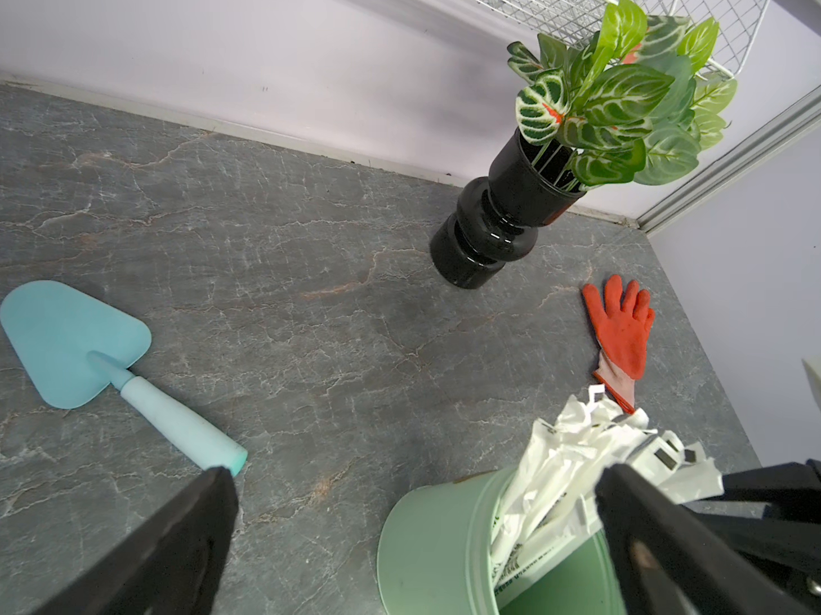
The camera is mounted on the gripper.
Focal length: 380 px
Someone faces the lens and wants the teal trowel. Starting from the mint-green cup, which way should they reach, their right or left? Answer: Right
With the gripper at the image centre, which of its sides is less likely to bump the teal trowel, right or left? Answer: Right
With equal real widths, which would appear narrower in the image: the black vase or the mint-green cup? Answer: The black vase
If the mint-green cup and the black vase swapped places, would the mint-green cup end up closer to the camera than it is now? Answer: No
